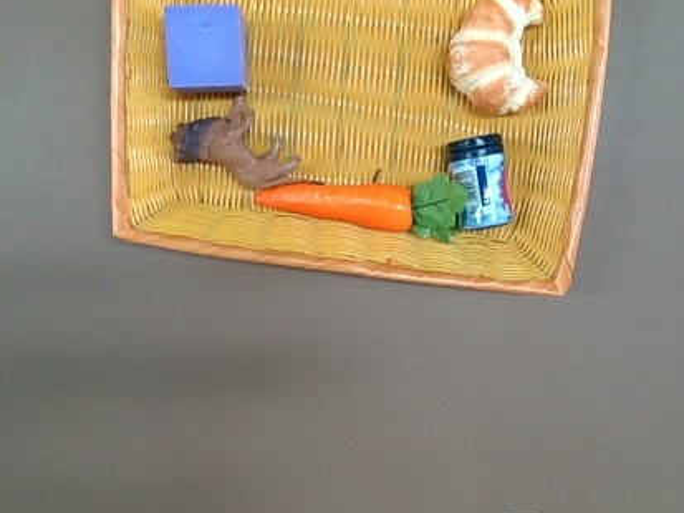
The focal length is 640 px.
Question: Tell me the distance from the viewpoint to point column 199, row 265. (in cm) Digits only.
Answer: 59.4

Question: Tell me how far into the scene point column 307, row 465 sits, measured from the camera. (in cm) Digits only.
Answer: 61.0

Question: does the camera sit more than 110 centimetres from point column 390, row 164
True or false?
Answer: False

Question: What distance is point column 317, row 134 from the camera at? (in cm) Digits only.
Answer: 59.4

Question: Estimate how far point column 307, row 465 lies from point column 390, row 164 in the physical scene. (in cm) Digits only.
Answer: 29.8

